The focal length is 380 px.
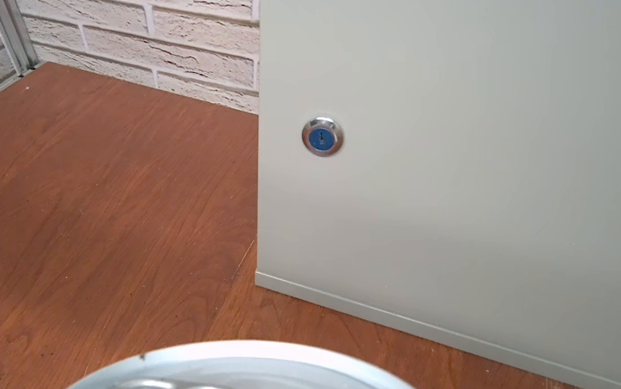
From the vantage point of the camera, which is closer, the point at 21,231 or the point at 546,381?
the point at 546,381

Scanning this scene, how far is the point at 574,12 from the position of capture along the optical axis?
0.186 metres

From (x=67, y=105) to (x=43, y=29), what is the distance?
195 millimetres

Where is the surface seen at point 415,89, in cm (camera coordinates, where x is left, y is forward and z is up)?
(-5.2, 21.8, 5.1)

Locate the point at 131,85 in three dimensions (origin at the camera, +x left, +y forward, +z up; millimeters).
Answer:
(300, 604, 170)

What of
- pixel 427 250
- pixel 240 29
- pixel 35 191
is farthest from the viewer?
pixel 240 29

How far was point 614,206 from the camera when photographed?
0.779ft

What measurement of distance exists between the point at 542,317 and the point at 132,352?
1.059 ft

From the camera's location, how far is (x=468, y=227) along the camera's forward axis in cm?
26.7

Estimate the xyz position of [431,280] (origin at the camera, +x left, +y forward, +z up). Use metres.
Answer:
(-0.089, 0.307, -0.063)

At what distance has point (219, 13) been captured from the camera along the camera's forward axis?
0.533m

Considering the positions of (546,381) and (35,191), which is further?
(35,191)

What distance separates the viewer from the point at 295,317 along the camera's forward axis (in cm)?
34.9

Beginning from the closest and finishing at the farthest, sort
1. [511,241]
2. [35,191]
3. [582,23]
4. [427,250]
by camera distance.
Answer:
[582,23]
[511,241]
[427,250]
[35,191]

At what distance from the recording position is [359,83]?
0.728 feet

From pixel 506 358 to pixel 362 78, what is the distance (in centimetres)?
25.9

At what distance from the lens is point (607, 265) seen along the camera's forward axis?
262 mm

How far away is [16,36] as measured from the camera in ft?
2.079

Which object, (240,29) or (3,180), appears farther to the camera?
(240,29)

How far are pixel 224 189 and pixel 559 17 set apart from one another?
13.63 inches

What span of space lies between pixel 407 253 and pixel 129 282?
258 millimetres

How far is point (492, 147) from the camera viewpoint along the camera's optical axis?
0.229 metres

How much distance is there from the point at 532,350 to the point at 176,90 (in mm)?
571
